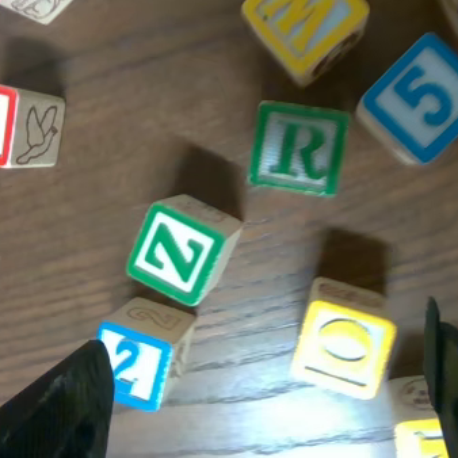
the yellow cube at 347,335 horizontal side vs hand:
right
fingertip offset to the block at 428,98:
5.3 centimeters to the right / 4.7 centimeters up / 6.7 centimeters forward
TCP approach offset of the yellow cube at 347,335:
4.7 centimeters
